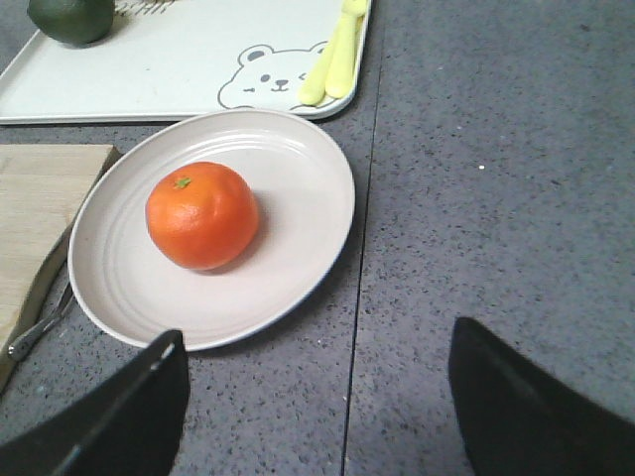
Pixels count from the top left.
<question>What's the depth of point x=297, y=231 in this frame?</question>
<answer>33.6 centimetres</answer>
<question>Which of point x=368, y=416 or point x=55, y=350 is the shorter distance from the camera?</question>
<answer>point x=368, y=416</answer>
<question>Okay, point x=300, y=59 versus point x=114, y=285: which one's closer to the camera?</question>
<answer>point x=114, y=285</answer>
<question>Now determine: point x=610, y=429 or point x=374, y=98, which is farther from the camera?</question>
<answer>point x=374, y=98</answer>
<question>Estimate the real-world distance between point x=300, y=59 and point x=610, y=429.</question>
<answer>43.0 centimetres</answer>
